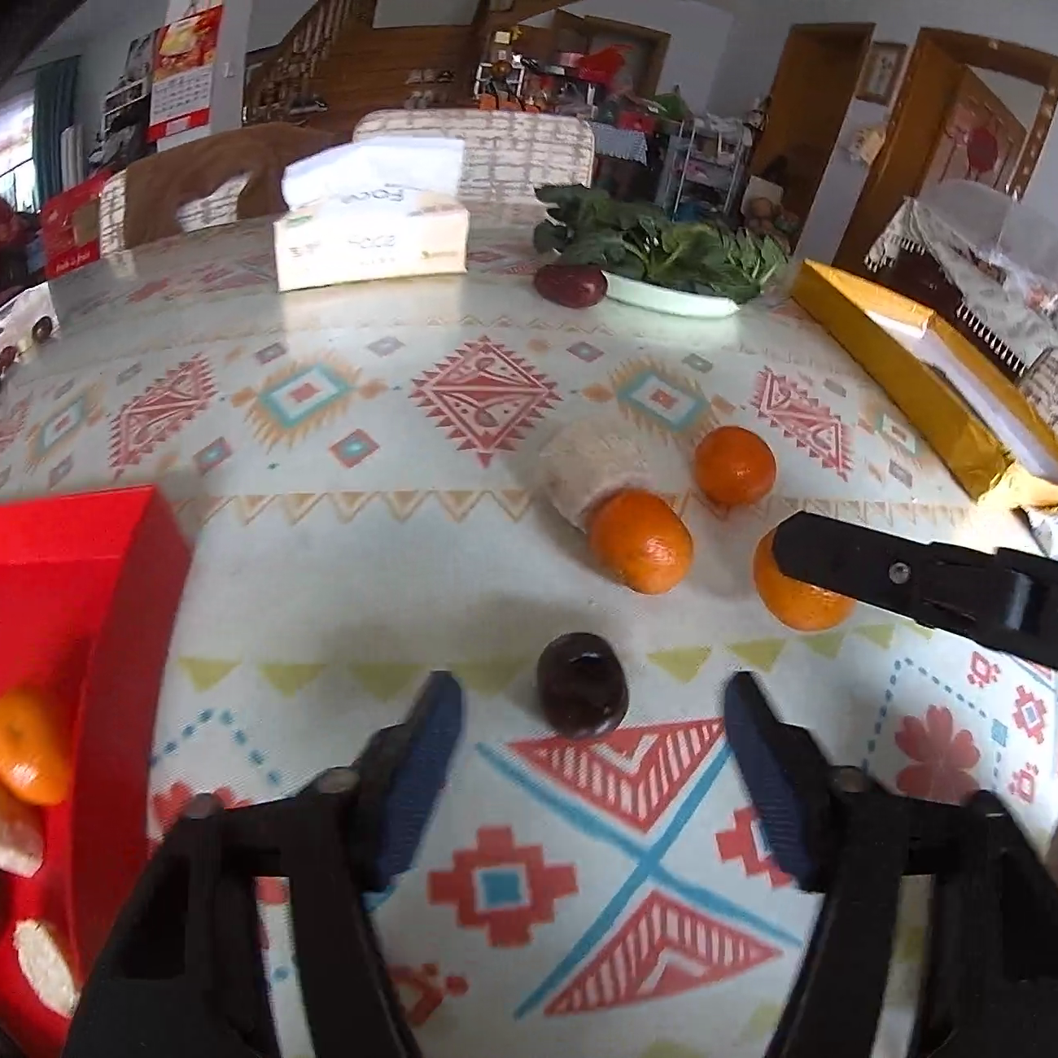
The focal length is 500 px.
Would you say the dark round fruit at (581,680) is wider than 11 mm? yes
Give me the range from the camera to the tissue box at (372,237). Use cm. about 26.8 cm
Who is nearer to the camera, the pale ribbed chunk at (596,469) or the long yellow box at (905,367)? the pale ribbed chunk
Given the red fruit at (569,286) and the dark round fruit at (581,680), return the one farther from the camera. the red fruit
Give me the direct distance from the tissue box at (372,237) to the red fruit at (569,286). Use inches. about 5.6 in
